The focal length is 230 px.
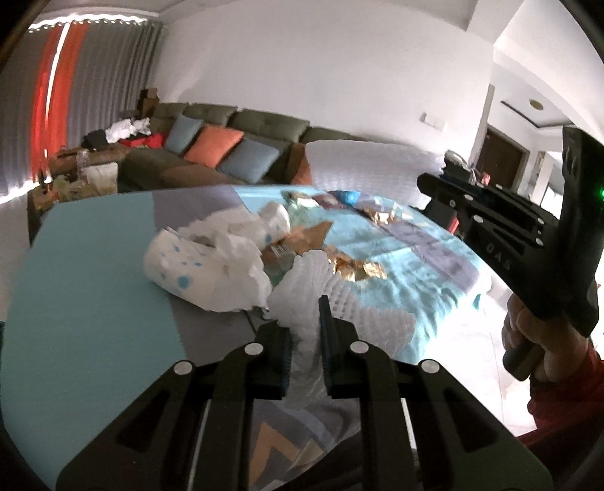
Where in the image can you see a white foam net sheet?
[340, 302]

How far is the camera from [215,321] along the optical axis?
0.610 ft

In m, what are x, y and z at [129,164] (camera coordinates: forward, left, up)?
(1.637, 1.656, 0.770)

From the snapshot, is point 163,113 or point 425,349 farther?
point 163,113

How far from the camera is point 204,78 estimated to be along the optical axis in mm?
2114

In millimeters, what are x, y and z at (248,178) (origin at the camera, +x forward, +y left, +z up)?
(1614, 404, 491)

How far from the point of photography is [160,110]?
2209 millimetres

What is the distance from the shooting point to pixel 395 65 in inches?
54.23

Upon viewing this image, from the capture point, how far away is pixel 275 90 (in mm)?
1865

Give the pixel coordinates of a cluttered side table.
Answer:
[76, 178]

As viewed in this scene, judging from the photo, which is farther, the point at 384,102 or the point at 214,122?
the point at 214,122

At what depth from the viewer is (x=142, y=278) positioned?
0.641ft

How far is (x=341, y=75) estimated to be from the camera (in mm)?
1590

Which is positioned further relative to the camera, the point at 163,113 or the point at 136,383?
the point at 163,113

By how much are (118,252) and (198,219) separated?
0.448 feet

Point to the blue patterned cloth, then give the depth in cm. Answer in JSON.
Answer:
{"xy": [434, 272], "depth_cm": 37.9}

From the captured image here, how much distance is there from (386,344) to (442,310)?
224 millimetres

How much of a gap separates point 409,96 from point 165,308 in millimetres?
2035

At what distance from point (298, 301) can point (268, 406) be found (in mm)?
95

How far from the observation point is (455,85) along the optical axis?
4.092 feet
